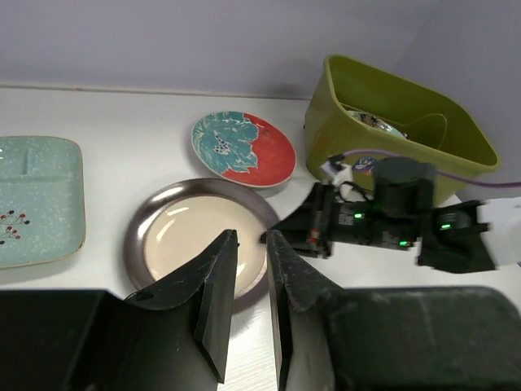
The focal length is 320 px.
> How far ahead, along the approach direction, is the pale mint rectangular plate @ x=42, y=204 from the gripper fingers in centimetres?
About 18.3 cm
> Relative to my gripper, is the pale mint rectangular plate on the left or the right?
Left
